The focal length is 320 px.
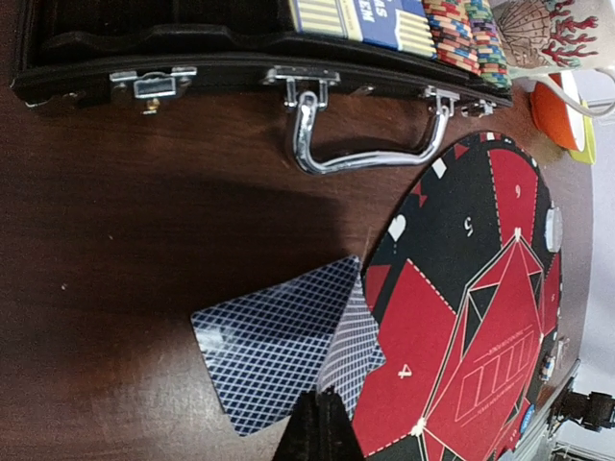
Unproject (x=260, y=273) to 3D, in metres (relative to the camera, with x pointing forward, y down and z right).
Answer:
(0.136, 0.014, -0.024)

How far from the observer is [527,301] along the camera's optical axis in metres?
0.313

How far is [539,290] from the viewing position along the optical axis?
34.1 cm

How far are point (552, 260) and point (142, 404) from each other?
480mm

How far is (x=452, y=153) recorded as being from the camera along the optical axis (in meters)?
0.208

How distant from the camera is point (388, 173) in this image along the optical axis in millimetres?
177

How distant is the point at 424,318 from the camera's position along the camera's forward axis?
0.196 m

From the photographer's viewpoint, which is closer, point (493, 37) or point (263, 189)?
point (263, 189)

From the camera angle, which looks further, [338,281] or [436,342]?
[436,342]

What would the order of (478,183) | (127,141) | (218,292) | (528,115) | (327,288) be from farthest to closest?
(528,115) → (478,183) → (327,288) → (218,292) → (127,141)

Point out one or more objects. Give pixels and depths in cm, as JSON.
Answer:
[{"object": "tilted card", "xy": [354, 337], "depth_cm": 13.6}, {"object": "flat card", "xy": [269, 351], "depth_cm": 13.2}]

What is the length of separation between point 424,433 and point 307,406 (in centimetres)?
18.8

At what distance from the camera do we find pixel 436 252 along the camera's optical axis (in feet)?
0.657

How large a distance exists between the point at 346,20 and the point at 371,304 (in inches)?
5.60

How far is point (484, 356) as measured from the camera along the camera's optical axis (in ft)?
0.841

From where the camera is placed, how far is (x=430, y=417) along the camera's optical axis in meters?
0.213

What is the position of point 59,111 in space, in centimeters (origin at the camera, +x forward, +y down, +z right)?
(8.6, -4.7, -9.4)

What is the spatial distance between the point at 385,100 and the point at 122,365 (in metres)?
0.188
